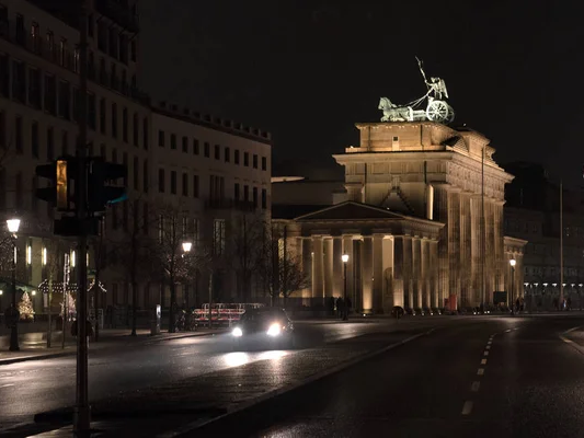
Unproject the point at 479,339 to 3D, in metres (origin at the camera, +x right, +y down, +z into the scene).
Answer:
(7.53, 4.87, 55.50)

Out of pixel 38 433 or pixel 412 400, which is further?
pixel 412 400

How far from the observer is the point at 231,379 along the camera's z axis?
30.4 metres

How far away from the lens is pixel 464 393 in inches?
1019

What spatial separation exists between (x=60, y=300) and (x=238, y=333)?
1197 inches

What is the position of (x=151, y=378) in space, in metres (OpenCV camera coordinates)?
(-3.30, 3.75, 32.50)

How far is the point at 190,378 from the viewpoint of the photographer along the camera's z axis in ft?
101

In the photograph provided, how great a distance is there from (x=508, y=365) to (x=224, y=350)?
15245mm

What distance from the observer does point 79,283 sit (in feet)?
60.4

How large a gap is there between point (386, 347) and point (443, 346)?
7.98 ft

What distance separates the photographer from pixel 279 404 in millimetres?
23750

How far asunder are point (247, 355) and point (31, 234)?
37.1 meters

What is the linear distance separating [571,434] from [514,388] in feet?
29.4

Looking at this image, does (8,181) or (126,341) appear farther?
(8,181)

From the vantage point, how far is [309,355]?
4344 cm

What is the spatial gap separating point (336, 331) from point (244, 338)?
2153cm

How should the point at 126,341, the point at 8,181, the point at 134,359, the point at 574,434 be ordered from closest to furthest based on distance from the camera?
the point at 574,434 → the point at 134,359 → the point at 126,341 → the point at 8,181

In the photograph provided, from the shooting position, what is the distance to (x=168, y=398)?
81.5 feet

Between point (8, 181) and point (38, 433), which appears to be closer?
point (38, 433)

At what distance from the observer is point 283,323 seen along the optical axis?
166ft

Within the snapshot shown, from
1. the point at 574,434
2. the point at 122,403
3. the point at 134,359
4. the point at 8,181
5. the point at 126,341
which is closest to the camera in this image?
the point at 574,434

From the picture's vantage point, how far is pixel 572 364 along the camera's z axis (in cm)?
3675

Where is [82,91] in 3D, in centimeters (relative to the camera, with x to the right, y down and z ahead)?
(-299, -182, 1972)
